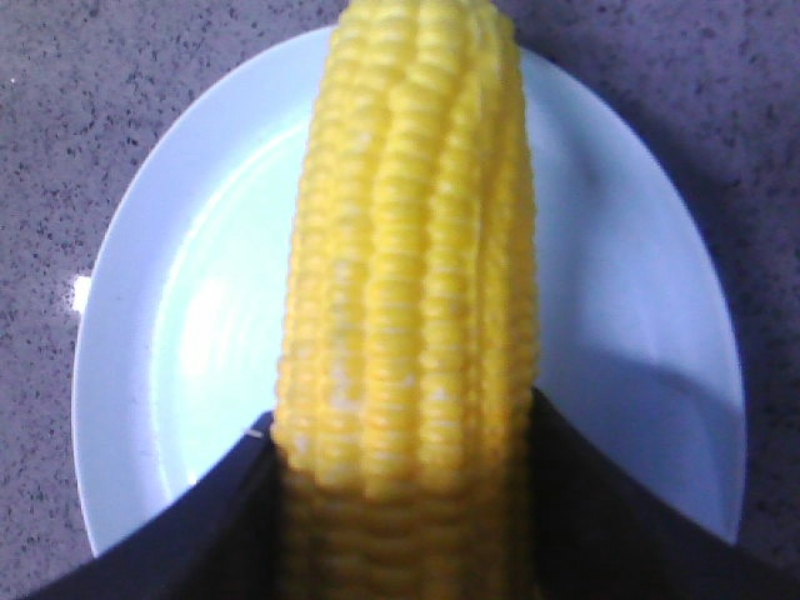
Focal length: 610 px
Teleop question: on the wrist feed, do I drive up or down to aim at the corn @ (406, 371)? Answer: up
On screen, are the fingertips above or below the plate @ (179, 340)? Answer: below
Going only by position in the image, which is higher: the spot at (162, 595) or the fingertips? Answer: the fingertips
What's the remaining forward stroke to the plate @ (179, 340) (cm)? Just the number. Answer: 8.1
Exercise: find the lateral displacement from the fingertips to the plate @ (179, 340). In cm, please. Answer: left by 7.3
